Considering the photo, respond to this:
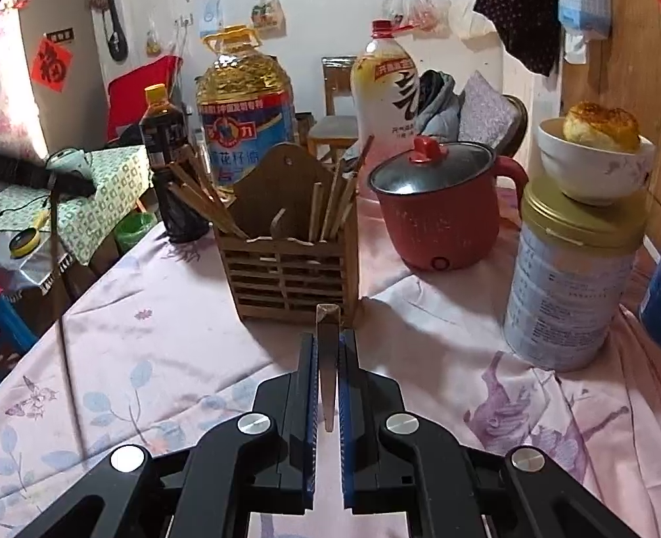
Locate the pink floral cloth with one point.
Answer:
[171, 361]

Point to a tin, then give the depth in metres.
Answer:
(569, 275), 0.316 metres

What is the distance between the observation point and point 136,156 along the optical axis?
186.3cm

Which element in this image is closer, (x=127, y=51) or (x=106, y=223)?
(x=106, y=223)

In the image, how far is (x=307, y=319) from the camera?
46.8 cm

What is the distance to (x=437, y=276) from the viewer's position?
1.710ft

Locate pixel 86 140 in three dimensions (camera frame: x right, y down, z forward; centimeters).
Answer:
(-190.7, -97.0, 262.1)

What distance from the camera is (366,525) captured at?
0.27 m

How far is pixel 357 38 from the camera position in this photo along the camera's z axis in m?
2.27

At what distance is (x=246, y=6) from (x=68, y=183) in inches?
106.78

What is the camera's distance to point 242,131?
0.62 m

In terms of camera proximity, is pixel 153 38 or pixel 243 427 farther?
pixel 153 38

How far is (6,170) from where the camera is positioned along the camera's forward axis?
0.13m

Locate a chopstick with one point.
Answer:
[327, 367]

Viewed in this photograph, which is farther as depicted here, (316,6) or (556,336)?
(316,6)

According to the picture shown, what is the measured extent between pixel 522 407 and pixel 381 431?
0.33m

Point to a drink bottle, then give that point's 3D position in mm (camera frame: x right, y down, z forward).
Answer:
(388, 91), at (86, -260, 552)

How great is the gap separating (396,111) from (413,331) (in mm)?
330

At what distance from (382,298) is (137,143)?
2.41 meters

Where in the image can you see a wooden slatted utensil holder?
[293, 249]

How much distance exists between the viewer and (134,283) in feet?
1.88

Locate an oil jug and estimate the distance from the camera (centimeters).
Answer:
[244, 111], 60.2 centimeters

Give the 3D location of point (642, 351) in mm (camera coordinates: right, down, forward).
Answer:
(342, 97, 341)
